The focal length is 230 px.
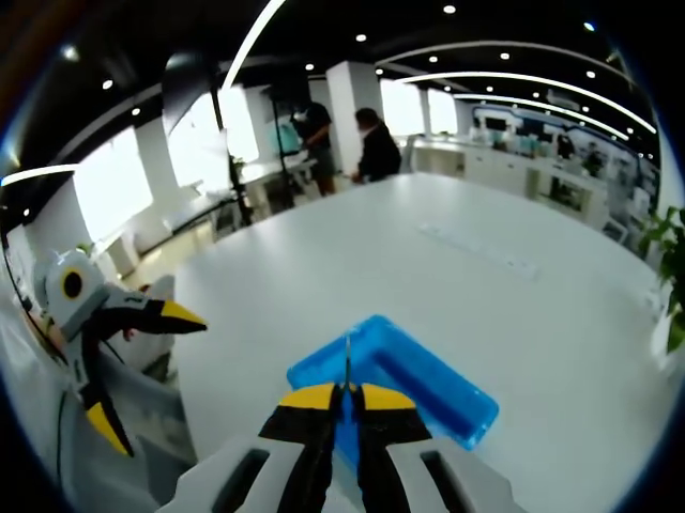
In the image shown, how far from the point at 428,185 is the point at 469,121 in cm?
565.5

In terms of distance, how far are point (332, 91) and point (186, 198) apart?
311.3 cm

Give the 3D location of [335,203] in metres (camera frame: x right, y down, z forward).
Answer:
(-0.033, -0.240, 0.757)

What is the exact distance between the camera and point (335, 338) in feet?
0.976

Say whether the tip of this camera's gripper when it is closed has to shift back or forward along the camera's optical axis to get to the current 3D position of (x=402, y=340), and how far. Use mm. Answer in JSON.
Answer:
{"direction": "forward", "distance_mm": 97}

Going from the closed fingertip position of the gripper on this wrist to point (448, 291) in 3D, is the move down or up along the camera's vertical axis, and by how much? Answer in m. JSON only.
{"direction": "up", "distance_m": 0.032}

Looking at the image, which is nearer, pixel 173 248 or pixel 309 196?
pixel 309 196

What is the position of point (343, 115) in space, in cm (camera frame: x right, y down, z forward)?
(-3.4, -261.6, 312.2)

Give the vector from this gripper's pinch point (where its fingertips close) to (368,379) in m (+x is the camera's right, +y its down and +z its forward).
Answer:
(0.023, 0.059, 0.111)

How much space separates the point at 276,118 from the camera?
1427 mm

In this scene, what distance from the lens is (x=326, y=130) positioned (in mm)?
1988

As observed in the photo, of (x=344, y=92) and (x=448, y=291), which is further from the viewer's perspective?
(x=344, y=92)

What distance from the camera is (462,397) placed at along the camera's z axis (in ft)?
0.551

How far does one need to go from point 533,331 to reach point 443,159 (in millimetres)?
3074

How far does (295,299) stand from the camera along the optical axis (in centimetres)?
37.2

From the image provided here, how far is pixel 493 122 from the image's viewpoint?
2.857 metres

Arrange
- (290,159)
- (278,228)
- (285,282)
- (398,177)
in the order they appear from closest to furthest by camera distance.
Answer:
(285,282)
(278,228)
(398,177)
(290,159)

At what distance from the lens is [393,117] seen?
12.060 ft

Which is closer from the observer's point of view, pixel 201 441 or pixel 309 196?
pixel 201 441

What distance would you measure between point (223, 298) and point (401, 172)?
1582 mm

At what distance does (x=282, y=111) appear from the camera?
143.8cm

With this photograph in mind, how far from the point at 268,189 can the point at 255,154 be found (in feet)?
4.848

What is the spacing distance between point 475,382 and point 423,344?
0.279 ft

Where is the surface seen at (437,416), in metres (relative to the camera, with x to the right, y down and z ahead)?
(0.094, 0.147, 0.185)

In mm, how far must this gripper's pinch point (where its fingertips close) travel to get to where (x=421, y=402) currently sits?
132

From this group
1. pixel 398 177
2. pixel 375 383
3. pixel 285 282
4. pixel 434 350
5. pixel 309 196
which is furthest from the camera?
pixel 309 196

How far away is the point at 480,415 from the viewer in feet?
0.489
